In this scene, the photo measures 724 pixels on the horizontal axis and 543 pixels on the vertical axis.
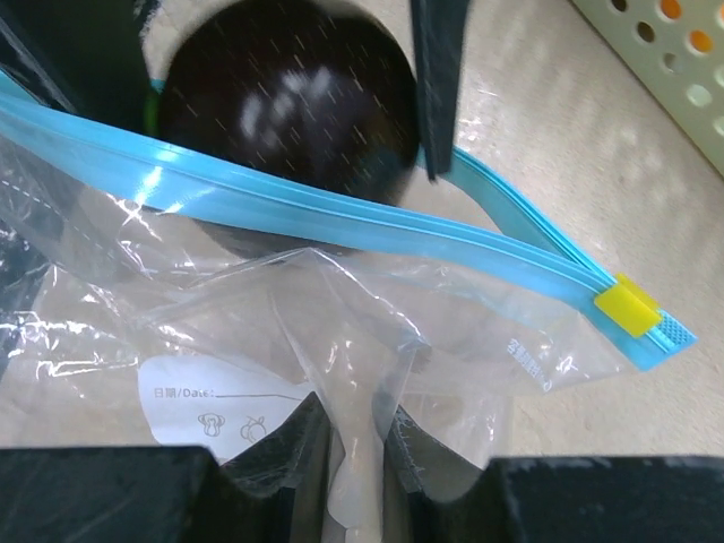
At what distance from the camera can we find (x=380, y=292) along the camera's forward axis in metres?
0.186

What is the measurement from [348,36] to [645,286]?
0.513 feet

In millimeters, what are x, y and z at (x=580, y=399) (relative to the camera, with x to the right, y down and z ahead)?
(87, 51, 194)

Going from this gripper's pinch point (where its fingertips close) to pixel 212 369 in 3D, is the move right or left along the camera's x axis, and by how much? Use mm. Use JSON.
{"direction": "left", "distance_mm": 55}

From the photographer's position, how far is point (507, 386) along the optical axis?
0.626 ft

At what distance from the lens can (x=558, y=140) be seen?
7.83 inches

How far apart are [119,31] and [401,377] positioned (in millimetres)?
141

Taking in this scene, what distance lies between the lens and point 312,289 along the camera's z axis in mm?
187

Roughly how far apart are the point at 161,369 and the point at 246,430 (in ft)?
0.136

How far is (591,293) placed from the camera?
133 millimetres

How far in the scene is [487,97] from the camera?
0.200 m

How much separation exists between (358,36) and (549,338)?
0.132 meters

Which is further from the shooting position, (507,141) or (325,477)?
(507,141)

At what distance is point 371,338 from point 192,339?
70 mm

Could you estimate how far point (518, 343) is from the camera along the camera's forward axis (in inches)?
7.31

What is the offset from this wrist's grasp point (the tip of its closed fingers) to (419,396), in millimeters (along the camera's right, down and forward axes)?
(25, 10, 42)

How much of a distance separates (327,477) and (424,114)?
3.18 inches

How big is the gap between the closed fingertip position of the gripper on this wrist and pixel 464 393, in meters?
0.062

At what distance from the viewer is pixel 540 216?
140 mm

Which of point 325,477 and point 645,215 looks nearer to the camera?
point 325,477

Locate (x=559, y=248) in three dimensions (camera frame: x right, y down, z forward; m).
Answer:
(0.055, -0.006, 0.137)

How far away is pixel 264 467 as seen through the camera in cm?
8.2

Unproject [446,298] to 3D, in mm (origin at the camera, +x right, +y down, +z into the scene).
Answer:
(32, 10, 186)

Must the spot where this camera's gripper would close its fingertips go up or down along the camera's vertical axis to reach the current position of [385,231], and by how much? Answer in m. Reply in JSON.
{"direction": "up", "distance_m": 0.047}
